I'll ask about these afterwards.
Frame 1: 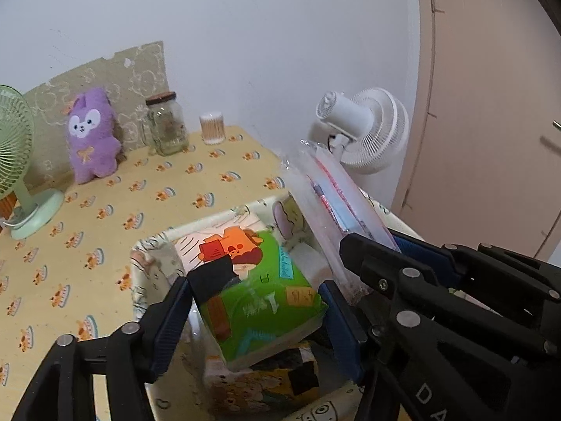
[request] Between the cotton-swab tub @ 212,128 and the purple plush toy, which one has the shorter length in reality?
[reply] cotton-swab tub
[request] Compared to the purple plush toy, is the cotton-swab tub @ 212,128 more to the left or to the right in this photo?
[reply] right
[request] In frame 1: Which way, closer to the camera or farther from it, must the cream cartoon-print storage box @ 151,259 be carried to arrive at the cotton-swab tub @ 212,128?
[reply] farther
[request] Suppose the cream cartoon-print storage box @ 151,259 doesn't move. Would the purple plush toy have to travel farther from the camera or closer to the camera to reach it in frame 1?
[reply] closer
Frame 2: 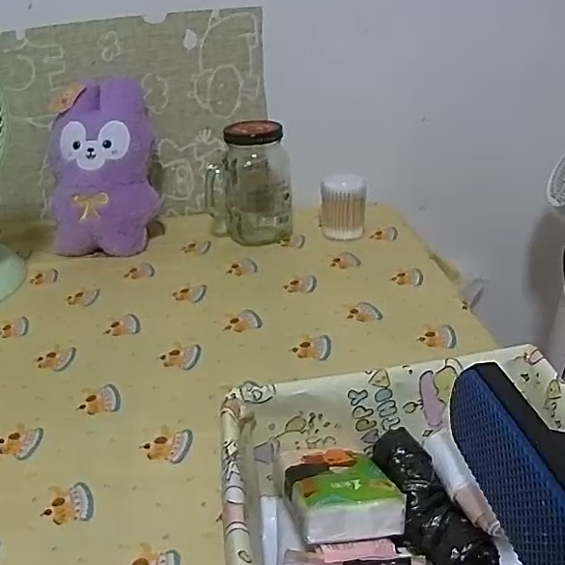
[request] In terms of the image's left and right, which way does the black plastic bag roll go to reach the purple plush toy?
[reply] left
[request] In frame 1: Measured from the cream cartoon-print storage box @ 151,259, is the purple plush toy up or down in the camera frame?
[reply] up
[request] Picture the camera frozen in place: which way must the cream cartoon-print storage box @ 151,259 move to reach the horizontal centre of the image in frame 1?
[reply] right
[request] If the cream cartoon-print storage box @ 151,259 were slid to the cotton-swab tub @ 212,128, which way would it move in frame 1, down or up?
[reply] up
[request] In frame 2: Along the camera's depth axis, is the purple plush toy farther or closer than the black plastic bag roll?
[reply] farther
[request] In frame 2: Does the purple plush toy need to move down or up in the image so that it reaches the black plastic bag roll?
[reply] down
